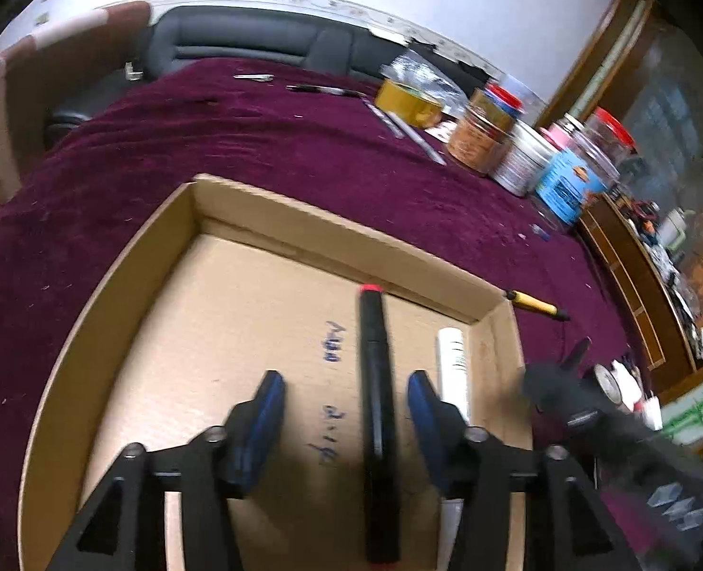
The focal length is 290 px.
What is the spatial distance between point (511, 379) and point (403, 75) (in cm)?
129.5

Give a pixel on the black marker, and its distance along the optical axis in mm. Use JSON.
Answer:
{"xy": [376, 411], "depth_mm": 117}

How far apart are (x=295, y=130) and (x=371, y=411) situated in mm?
270

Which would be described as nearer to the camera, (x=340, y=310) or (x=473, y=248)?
(x=340, y=310)

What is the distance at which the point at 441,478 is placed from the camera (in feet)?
0.219

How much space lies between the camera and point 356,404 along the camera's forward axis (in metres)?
0.130

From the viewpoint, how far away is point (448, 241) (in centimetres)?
24.1

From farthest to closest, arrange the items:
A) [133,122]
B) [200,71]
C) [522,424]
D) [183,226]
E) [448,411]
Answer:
1. [200,71]
2. [133,122]
3. [183,226]
4. [522,424]
5. [448,411]

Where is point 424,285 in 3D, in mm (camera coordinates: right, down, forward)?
(42, 0, 165)

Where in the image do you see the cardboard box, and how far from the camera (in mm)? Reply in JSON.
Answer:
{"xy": [104, 316], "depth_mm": 87}

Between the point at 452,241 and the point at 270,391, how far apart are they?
20.1 cm

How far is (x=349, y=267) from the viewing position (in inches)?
6.45

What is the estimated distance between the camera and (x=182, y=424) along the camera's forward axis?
96 millimetres

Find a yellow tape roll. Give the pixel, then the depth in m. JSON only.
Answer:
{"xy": [413, 102], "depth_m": 0.380}

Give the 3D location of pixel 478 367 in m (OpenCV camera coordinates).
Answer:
(0.076, 0.048, 0.156)

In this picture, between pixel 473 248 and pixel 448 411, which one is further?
pixel 473 248

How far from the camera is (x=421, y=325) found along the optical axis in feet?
0.554

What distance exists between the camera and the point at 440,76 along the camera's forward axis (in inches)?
39.31

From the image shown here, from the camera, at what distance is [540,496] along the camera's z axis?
51mm

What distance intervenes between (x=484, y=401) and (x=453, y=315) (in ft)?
0.194
